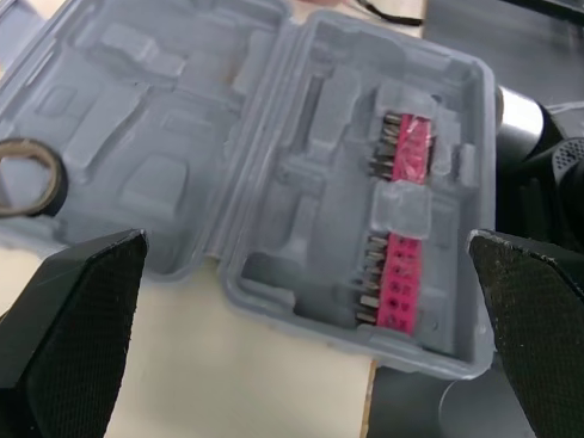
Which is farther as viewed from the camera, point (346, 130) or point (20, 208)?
point (346, 130)

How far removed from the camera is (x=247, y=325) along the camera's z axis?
0.657 feet

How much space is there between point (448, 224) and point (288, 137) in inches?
3.67

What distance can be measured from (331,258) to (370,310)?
30mm

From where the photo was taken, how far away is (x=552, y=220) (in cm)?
28.5

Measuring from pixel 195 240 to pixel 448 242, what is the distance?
126 mm

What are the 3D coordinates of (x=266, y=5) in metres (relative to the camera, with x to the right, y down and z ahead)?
(-0.015, -0.132, 0.284)

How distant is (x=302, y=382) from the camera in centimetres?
19.4

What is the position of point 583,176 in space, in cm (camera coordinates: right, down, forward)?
(16.8, -2.5, 27.6)

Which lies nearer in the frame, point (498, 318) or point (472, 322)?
point (498, 318)

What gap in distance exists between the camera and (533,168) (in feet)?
1.014

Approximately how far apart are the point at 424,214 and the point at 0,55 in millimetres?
221

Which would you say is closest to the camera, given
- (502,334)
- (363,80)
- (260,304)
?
(502,334)

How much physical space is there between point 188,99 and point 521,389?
8.40 inches

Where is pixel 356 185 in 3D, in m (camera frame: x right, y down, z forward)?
(0.033, -0.017, 0.242)

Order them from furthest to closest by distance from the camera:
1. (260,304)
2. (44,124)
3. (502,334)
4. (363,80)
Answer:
(363,80) > (44,124) > (260,304) > (502,334)

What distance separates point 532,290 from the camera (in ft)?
0.269

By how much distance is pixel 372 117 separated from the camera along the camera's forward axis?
0.265m

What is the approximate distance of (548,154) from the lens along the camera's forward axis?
30.2 cm

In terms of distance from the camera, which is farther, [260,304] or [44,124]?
[44,124]

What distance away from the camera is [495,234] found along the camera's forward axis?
9.8cm

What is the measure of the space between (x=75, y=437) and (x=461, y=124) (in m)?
0.264

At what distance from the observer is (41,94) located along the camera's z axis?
230 millimetres
